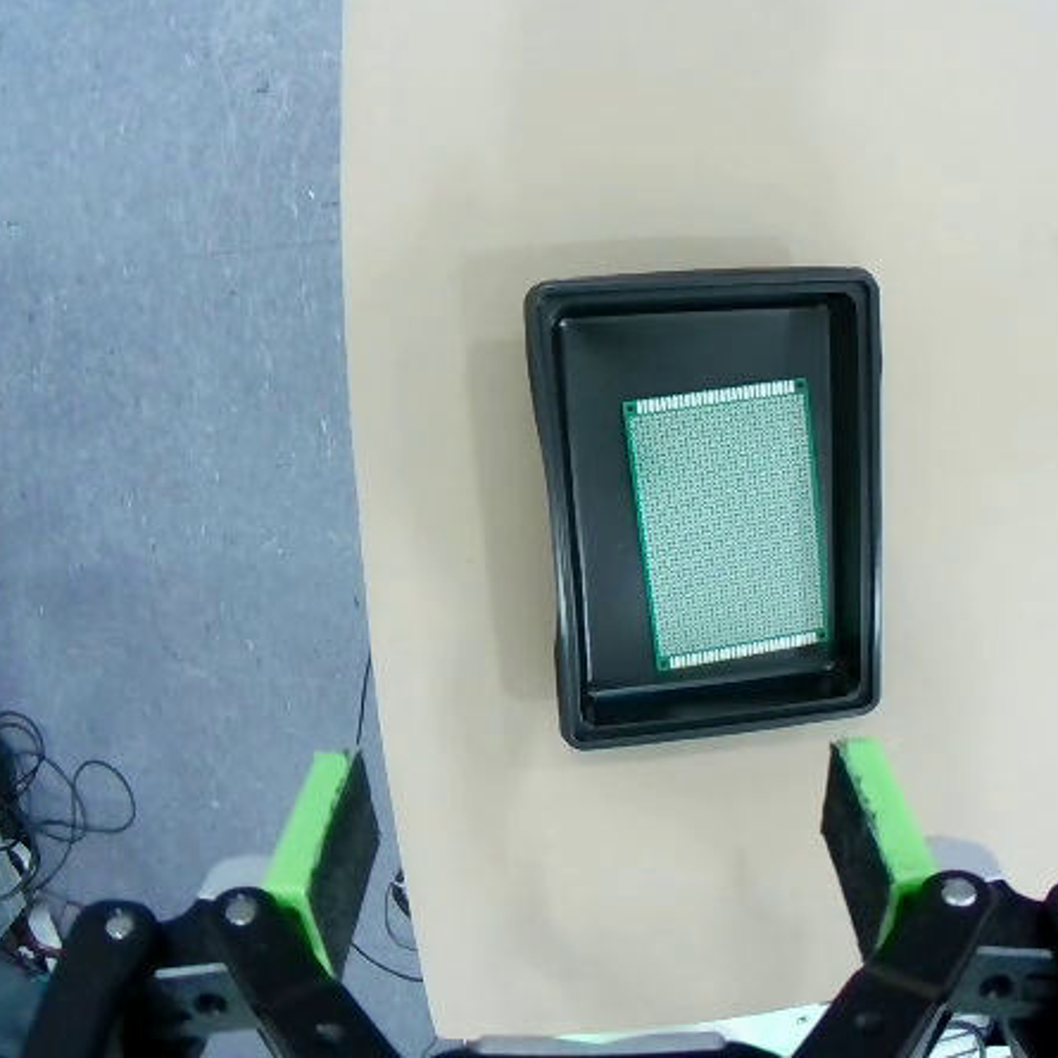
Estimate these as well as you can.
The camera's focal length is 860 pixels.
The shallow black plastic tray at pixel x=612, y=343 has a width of 13.4 centimetres.
